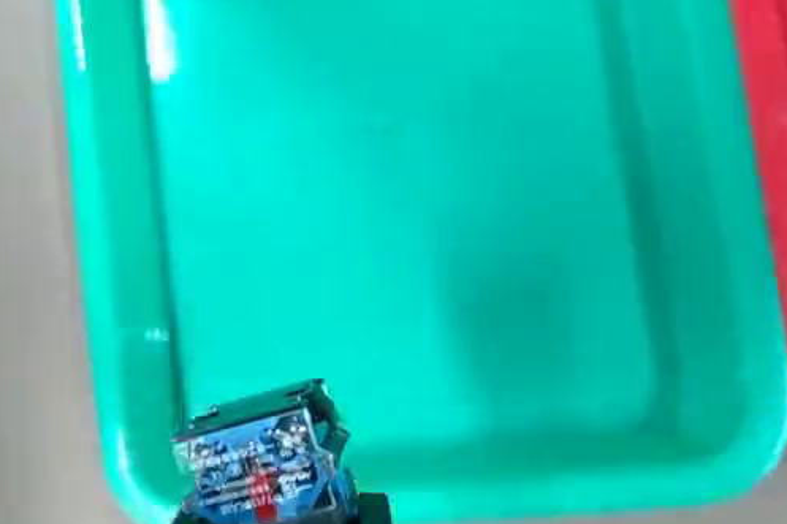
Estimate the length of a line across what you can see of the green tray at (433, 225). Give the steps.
Real size ≈ 26.6 cm
Opposite edges: (77, 234), (758, 188)
Apparent size = √((758 - 77)² + (234 - 188)²) = 683 px
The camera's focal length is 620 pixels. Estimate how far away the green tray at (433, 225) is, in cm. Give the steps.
Distance = focal length × real size / apparent size = 620 × 26.6 / 683 = 24.1 cm
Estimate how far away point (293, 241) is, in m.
0.277
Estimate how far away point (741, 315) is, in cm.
21.5
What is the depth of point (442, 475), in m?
0.244
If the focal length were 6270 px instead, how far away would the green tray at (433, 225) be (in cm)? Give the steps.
Distance = focal length × real size / apparent size = 6270 × 26.6 / 683 = 244.2 cm
